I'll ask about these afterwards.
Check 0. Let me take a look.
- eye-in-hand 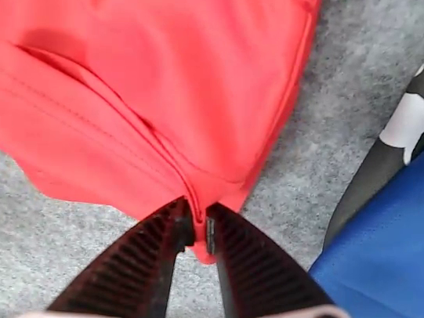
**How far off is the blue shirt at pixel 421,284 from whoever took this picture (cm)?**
14.6

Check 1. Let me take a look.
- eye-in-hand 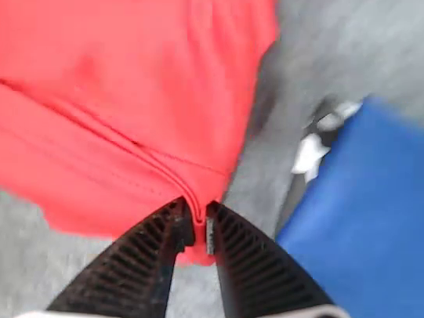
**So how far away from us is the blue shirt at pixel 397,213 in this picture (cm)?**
20.9

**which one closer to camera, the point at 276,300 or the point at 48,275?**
point at 276,300

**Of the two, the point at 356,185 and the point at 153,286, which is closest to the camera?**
point at 153,286

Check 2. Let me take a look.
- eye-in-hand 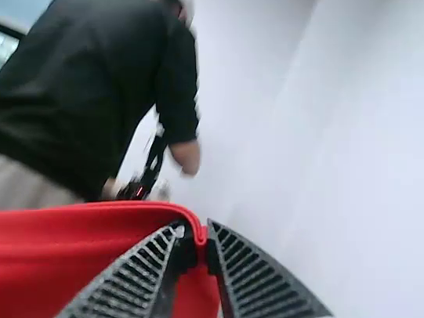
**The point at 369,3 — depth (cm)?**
90.3

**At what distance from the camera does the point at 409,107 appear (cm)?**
67.2

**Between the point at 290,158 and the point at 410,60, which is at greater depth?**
point at 290,158

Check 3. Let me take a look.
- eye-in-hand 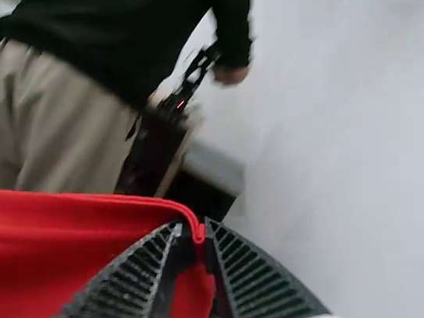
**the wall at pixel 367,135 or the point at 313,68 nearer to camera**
wall at pixel 367,135

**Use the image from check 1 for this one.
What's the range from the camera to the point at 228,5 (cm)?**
19.6

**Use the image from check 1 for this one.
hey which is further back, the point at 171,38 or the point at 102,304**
point at 171,38

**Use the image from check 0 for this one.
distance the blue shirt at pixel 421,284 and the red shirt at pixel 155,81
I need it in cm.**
13.7

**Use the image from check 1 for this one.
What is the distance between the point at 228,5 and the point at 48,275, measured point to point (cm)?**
22.0

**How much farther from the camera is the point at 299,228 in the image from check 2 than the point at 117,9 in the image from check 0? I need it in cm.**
73.3

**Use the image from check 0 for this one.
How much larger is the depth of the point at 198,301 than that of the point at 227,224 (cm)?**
12.2

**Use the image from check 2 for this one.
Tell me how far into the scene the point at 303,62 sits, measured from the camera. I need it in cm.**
111.6

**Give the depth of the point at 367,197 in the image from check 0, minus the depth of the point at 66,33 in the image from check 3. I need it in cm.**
-40.8

